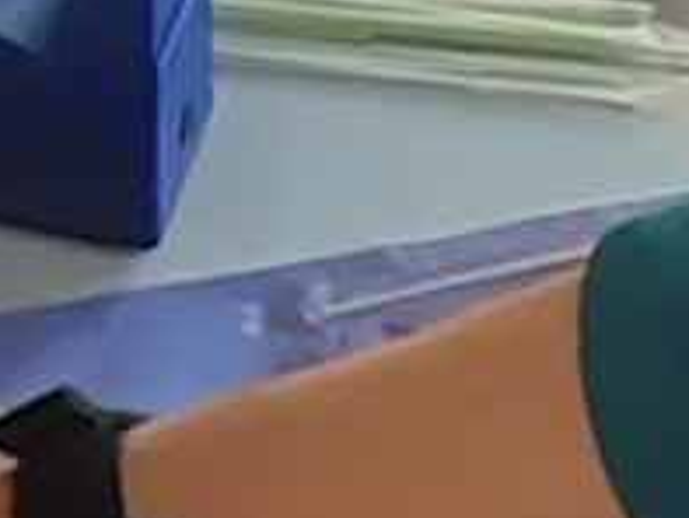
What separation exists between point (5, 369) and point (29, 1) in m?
0.100

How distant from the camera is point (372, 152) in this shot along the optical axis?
2.111 ft

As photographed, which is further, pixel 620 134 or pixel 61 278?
pixel 620 134

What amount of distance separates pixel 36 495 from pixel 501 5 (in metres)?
0.358

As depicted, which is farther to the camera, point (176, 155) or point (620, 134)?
point (620, 134)

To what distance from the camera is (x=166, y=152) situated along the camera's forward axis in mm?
561

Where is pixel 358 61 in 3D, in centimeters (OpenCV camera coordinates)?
(0.4, -6.3, 64.4)

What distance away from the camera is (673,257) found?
30.2 centimetres

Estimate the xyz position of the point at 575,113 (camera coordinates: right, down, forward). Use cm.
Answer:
(7.2, -4.6, 64.1)

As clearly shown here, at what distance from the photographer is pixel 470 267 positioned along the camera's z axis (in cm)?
56.9

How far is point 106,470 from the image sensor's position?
1.118 feet

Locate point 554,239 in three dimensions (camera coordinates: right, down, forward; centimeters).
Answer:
(6.0, -0.6, 58.9)

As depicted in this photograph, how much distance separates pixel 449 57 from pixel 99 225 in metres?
0.139

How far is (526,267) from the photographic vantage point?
569 mm

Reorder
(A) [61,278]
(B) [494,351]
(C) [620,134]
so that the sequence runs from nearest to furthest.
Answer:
(B) [494,351], (A) [61,278], (C) [620,134]

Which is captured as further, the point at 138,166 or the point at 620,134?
the point at 620,134

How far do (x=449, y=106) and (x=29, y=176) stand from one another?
145 mm

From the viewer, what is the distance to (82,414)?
0.344 meters

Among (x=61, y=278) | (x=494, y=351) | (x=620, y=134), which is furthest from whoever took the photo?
(x=620, y=134)

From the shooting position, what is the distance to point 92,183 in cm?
56.4

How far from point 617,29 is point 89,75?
0.196 m

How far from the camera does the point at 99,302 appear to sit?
0.545m

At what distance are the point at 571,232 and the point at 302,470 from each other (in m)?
0.278
